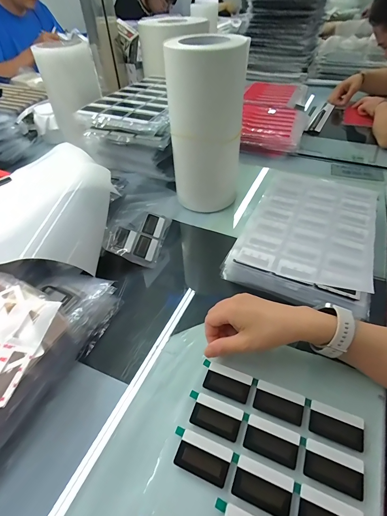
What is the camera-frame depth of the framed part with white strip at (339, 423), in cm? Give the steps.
Edge pixels: (309, 415), (363, 436)
Real size across the view ≈ 6.3 cm
Size in pixels = √((363 - 309)² + (436 - 415)²) = 58 px
Focal length ≈ 280 px
Distance = focal length · real size / size in pixels = 280 · 6.3 / 58 = 30.4 cm
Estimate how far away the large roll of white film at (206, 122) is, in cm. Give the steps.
Edge pixels: (206, 34), (206, 212)
Real size across the view ≈ 32.7 cm
Size in pixels = 212 - 34 = 178 px
Distance = focal length · real size / size in pixels = 280 · 32.7 / 178 = 51.4 cm
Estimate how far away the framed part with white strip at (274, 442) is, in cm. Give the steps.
Edge pixels: (246, 431), (297, 452)
Real size across the view ≈ 5.9 cm
Size in pixels = √((297 - 246)² + (452 - 431)²) = 55 px
Distance = focal length · real size / size in pixels = 280 · 5.9 / 55 = 30.0 cm
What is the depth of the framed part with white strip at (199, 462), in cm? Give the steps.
Edge pixels: (179, 446), (228, 469)
Real size across the view ≈ 5.6 cm
Size in pixels = √((228 - 179)² + (469 - 446)²) = 54 px
Distance = focal length · real size / size in pixels = 280 · 5.6 / 54 = 29.0 cm
